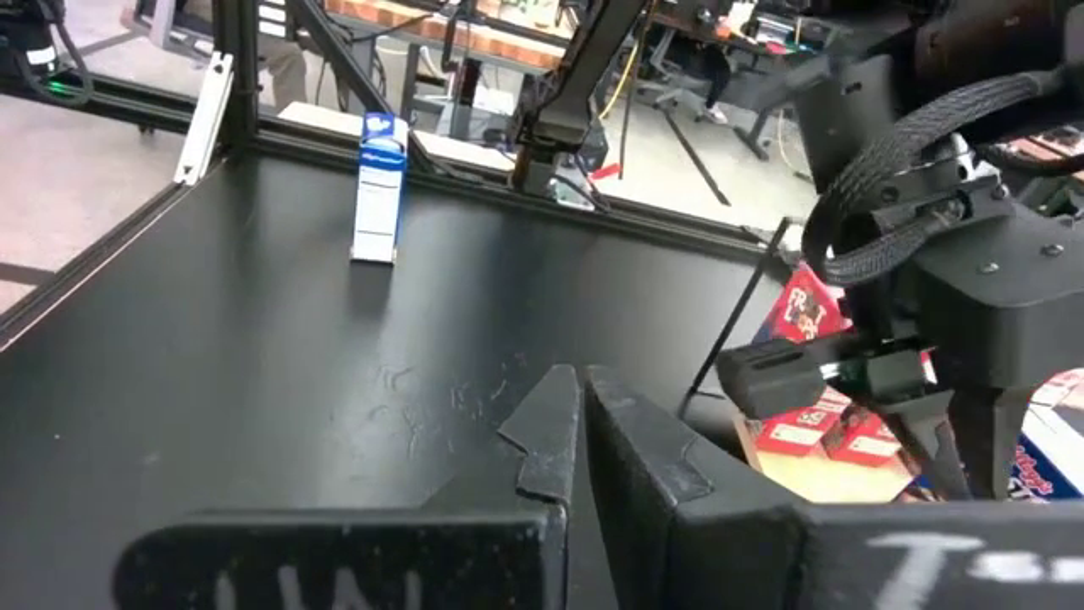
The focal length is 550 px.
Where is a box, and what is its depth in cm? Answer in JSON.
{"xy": [385, 133], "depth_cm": 49.2}
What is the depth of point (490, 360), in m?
0.47
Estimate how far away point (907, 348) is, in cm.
22.4
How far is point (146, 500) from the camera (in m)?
0.30
